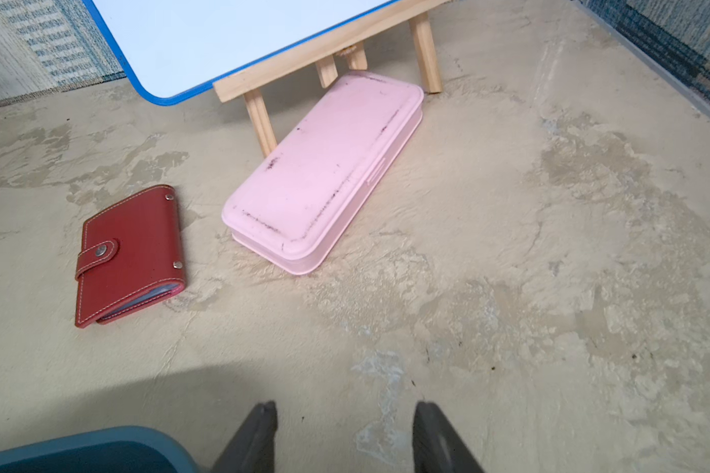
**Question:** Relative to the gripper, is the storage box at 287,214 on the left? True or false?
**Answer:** true

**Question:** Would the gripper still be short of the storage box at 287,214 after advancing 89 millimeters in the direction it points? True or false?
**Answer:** true

